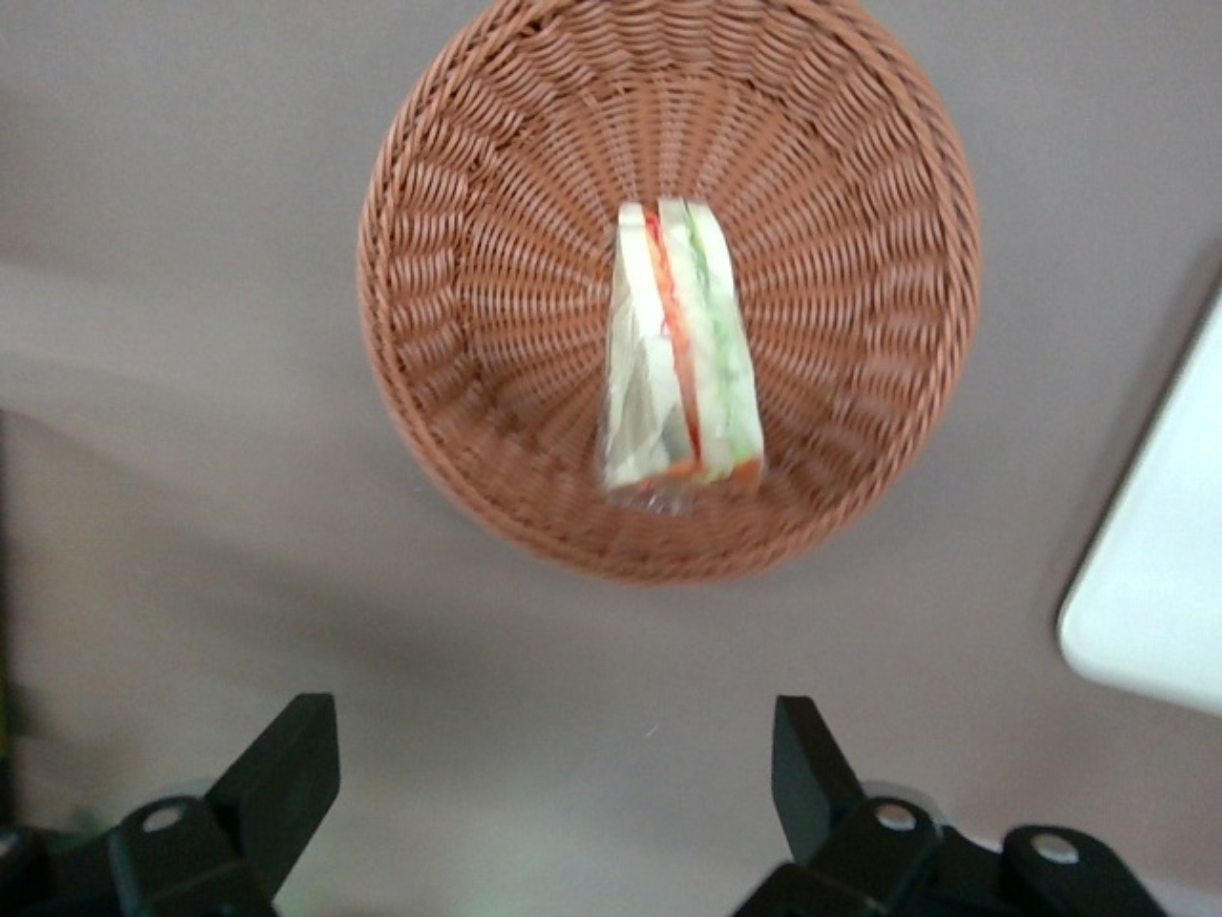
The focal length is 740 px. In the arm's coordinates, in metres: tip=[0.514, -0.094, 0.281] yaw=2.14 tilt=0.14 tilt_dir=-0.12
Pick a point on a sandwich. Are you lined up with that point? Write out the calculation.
Sandwich: at (678, 354)
Spot straight below the gripper: (624, 471)
Gap right in the picture ≈ 0.024 m
Gap up in the picture ≈ 0.056 m
Picture right, in the arm's axes = (cos(yaw), sin(yaw)) = (cos(2.14), sin(2.14)) = (-0.539, 0.842)
Picture up, in the arm's axes = (-sin(yaw), cos(yaw)) = (-0.842, -0.539)
Move = gap right × picture right + gap up × picture up = 0.024 × (-0.539, 0.842) + 0.056 × (-0.842, -0.539) = (-0.060, -0.010) m
New position = tip + move = (0.514, -0.094) + (-0.060, -0.010) = (0.454, -0.104) m
Distance to move = √((-0.060)² + (-0.010)²) = 0.061 m
Lined up (within 0.02 m)? 0.061 ≥ 0.02, so no
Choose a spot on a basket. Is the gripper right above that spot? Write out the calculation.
Basket: at (438, 383)
Spot straight below the gripper: (624, 471)
Gap right in the picture ≈ -0.103 m
Gap up in the picture ≈ 0.032 m
Picture right, in the arm's axes = (cos(yaw), sin(yaw)) = (cos(2.14), sin(2.14)) = (-0.539, 0.842)
Picture up, in the arm's axes = (-sin(yaw), cos(yaw)) = (-0.842, -0.539)
Move = gap right × picture right + gap up × picture up = -0.103 × (-0.539, 0.842) + 0.032 × (-0.842, -0.539) = (0.029, -0.104) m
New position = tip + move = (0.514, -0.094) + (0.029, -0.104) = (0.543, -0.198) m
Distance to move = √(0.029² + (-0.104)²) = 0.108 m
Lined up (within 0.02 m)? 0.108 ≥ 0.02, so no
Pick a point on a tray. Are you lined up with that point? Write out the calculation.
Tray: at (1163, 595)
Spot straight below the gripper: (624, 471)
Gap right in the picture ≈ 0.305 m
Gap up in the picture ≈ -0.094 m
Picture right, in the arm's axes = (cos(yaw), sin(yaw)) = (cos(2.14), sin(2.14)) = (-0.539, 0.842)
Picture up, in the arm's axes = (-sin(yaw), cos(yaw)) = (-0.842, -0.539)
Move = gap right × picture right + gap up × picture up = 0.305 × (-0.539, 0.842) + (-0.094) × (-0.842, -0.539) = (-0.085, 0.307) m
New position = tip + move = (0.514, -0.094) + (-0.085, 0.307) = (0.429, 0.213) m
Distance to move = √((-0.085)² + 0.307²) = 0.319 m
Lined up (within 0.02 m)? 0.319 ≥ 0.02, so no
